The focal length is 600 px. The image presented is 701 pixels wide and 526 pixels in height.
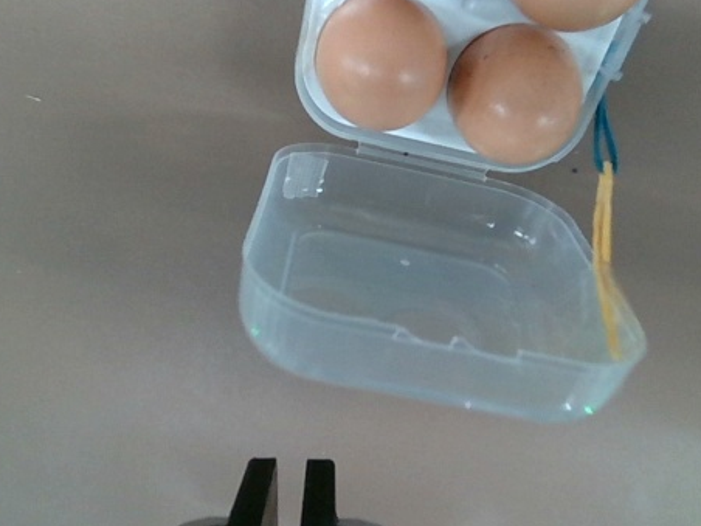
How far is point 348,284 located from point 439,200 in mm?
72

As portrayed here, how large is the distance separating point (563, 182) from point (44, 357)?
0.287 m

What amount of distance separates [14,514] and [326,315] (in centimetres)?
41.4

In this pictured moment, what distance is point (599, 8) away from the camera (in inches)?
6.66

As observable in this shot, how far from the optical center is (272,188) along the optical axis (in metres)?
0.197

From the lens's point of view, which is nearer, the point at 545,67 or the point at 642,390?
the point at 545,67

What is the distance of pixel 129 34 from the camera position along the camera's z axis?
229 mm

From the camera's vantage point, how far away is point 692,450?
1.176ft

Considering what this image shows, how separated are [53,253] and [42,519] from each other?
0.817ft

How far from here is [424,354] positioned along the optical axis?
13.8 cm

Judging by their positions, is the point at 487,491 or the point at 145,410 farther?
the point at 487,491

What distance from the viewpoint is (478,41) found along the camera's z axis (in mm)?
194

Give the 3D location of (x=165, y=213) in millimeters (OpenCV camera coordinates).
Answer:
(-86, -23, 275)

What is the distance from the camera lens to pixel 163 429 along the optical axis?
1.189 ft

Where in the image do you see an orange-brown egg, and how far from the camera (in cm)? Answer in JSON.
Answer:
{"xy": [380, 58], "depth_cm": 18.5}

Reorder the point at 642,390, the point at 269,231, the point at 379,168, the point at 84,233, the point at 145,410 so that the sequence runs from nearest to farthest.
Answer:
the point at 269,231, the point at 379,168, the point at 84,233, the point at 642,390, the point at 145,410

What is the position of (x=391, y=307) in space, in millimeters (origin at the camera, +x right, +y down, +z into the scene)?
(11, 12, 159)

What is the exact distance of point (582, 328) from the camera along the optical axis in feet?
0.575

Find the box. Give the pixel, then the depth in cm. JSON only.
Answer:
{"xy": [435, 301], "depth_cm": 16.9}
